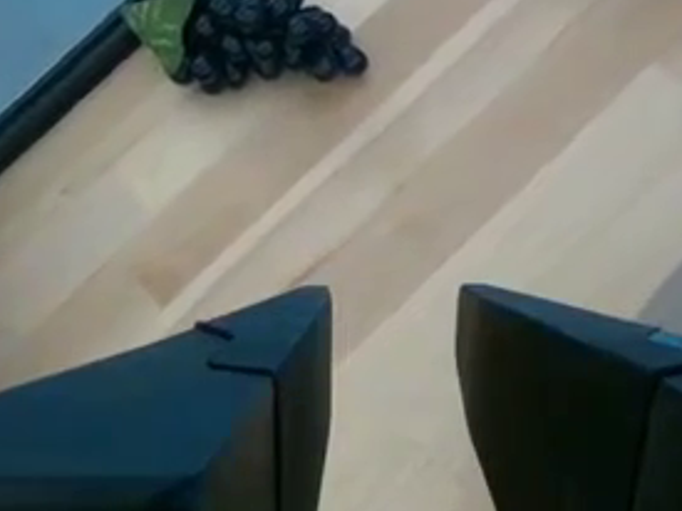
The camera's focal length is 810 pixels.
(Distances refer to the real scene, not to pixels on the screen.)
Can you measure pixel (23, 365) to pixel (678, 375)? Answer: About 0.468 m.
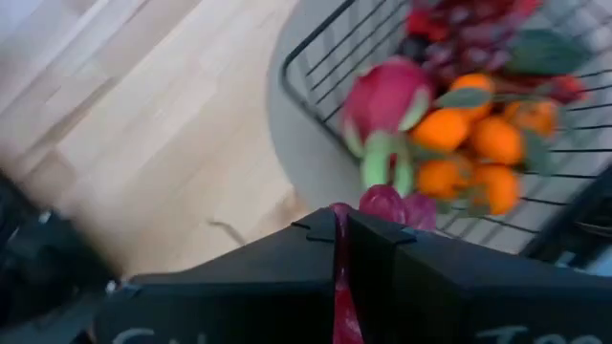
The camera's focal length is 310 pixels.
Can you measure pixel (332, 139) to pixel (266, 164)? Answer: About 0.080 m.
